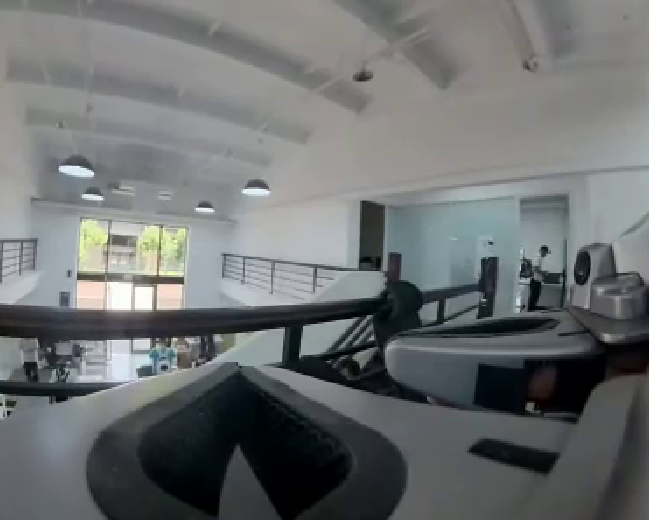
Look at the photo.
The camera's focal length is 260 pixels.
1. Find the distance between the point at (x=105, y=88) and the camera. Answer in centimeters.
About 254.5 centimeters
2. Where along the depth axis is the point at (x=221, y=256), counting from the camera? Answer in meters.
About 6.671 meters
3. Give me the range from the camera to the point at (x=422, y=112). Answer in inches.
About 150.2 inches
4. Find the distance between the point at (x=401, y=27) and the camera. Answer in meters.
About 2.497 meters
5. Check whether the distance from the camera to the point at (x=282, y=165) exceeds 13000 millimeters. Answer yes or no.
No
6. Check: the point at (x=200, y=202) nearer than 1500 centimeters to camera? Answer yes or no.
Yes
